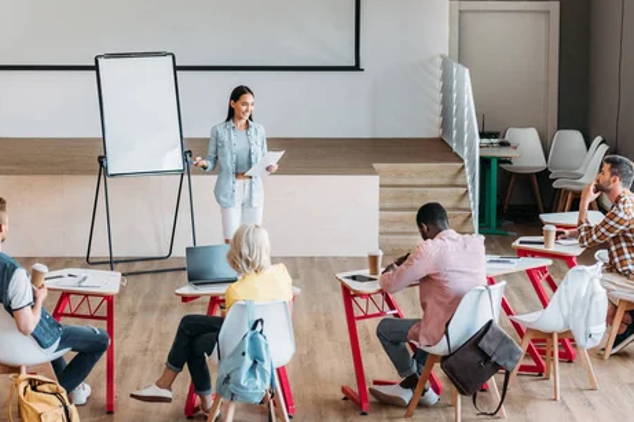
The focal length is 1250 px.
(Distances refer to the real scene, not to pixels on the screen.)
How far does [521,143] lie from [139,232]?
4.04m

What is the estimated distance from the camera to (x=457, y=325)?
5.94 meters

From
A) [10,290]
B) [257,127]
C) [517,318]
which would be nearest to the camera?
[10,290]

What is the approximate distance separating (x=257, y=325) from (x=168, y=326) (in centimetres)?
249

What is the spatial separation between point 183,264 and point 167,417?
3551 millimetres

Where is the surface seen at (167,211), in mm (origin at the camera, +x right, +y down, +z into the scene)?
(-1198, 0, 10009)

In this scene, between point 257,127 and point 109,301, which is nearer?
point 109,301

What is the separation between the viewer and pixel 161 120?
933 centimetres

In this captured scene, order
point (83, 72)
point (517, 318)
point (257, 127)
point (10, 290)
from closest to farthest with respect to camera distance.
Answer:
point (10, 290), point (517, 318), point (257, 127), point (83, 72)

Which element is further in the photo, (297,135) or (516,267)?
(297,135)

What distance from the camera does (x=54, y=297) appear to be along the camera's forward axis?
8640 mm

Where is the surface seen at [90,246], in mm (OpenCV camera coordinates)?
(-1788, 282, 9873)

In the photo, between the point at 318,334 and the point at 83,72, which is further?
the point at 83,72

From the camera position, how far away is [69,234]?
9999 mm

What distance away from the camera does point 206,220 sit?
10007 mm

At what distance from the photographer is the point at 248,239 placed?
573cm

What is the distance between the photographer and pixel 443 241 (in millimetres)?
5973

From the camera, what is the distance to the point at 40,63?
1187cm

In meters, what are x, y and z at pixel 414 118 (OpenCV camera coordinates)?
(0.95, -0.90, 12.23)

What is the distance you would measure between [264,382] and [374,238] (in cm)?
457

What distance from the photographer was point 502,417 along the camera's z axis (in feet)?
20.5

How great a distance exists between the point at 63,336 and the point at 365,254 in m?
4.40

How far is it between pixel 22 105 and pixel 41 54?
53cm
